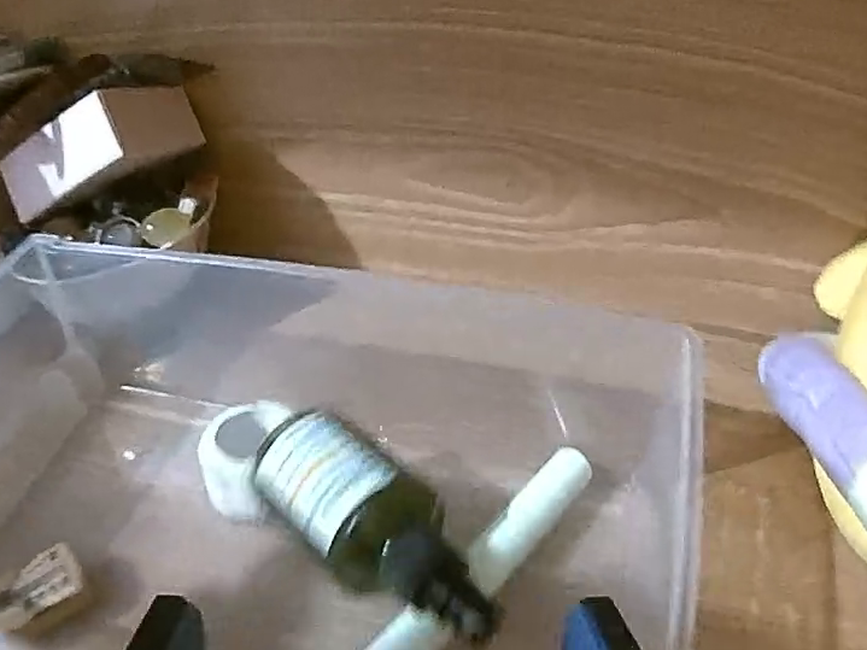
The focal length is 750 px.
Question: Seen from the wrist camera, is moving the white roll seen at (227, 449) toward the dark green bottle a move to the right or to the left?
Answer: Right.

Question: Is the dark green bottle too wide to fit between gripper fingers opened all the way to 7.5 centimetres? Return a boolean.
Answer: False

